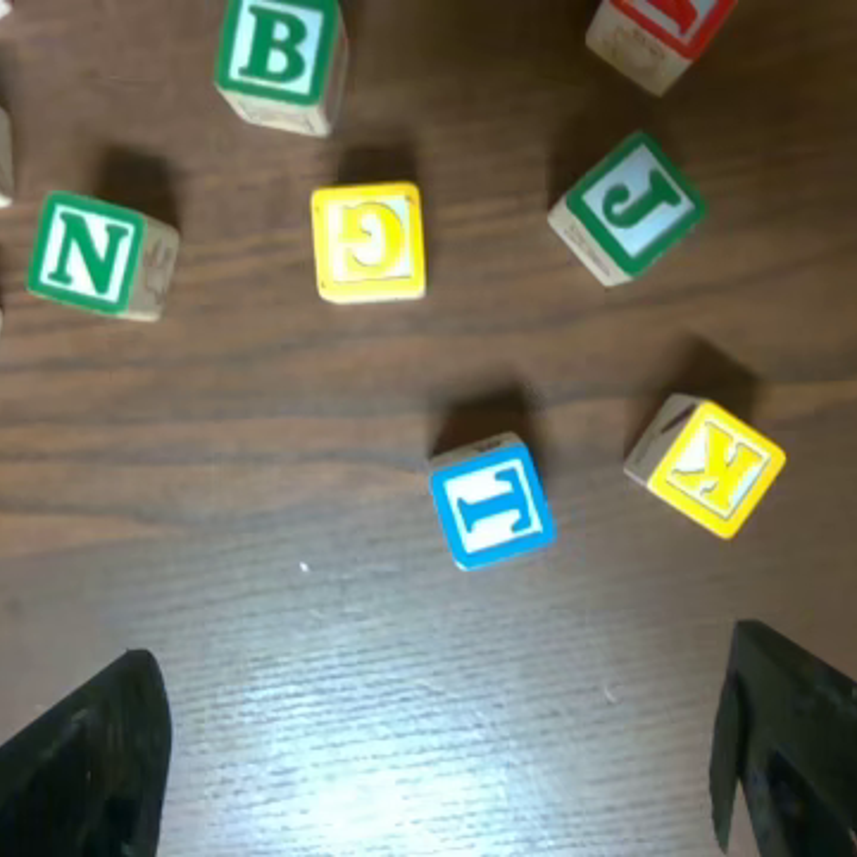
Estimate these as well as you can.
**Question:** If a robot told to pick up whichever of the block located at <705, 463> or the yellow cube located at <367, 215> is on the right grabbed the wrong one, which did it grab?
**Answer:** the yellow cube

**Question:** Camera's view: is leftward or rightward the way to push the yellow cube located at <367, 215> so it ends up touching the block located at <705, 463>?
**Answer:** rightward

